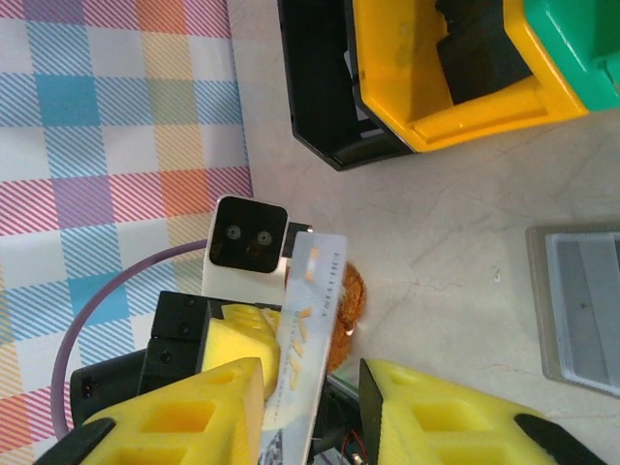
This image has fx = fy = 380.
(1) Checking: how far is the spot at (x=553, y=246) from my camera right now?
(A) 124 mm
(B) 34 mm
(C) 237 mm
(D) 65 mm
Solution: (C)
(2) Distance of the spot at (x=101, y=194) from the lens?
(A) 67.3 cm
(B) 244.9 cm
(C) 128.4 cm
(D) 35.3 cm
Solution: (A)
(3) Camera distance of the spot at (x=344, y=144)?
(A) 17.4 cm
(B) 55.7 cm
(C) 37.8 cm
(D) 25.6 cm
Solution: (C)
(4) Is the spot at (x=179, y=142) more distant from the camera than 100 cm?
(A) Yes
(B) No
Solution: (B)
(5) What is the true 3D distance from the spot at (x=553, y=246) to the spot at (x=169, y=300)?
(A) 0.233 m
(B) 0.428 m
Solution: (A)
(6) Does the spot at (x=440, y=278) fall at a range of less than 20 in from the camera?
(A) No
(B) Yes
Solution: (B)
